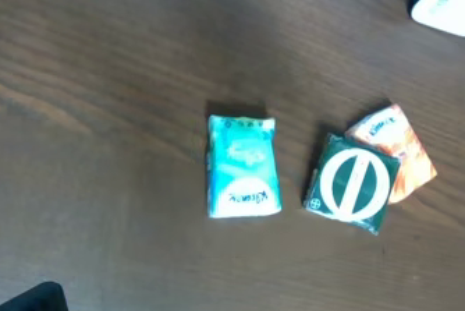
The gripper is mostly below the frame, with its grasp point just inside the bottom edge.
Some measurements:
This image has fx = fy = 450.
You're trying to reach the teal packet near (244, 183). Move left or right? left
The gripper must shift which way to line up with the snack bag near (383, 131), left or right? right
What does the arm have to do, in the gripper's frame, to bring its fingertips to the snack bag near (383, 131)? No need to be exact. right by 86mm, then down by 86mm, then forward by 286mm
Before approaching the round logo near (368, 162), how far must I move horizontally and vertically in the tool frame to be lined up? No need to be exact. right by 67mm, then down by 96mm
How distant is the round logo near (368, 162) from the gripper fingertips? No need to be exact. 274mm
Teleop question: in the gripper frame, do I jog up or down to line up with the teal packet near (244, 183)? down
